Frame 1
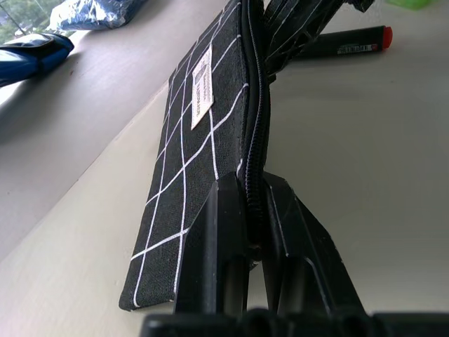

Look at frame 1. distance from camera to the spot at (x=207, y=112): 6 inches
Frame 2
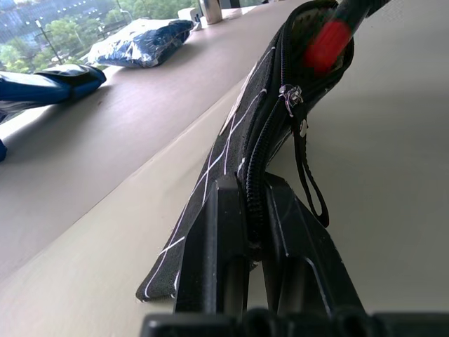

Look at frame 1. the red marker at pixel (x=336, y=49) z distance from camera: 8 inches
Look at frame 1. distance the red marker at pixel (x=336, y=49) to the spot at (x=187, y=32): 8 inches
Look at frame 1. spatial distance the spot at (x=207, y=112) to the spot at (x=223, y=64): 1 inch
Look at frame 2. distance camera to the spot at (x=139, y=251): 7 inches
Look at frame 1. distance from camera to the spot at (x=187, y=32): 13 inches
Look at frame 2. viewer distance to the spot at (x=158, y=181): 9 inches
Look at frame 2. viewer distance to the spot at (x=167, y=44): 18 inches
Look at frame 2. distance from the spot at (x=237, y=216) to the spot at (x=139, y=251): 5 inches
